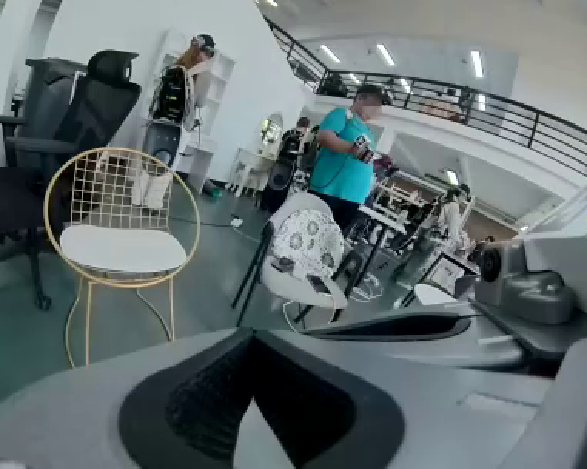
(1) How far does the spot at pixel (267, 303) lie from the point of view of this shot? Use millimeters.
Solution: 1479 mm
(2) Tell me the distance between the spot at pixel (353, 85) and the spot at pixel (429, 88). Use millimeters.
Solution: 1701 mm
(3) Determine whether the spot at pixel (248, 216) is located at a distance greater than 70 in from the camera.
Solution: yes
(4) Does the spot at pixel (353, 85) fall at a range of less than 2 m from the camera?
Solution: no
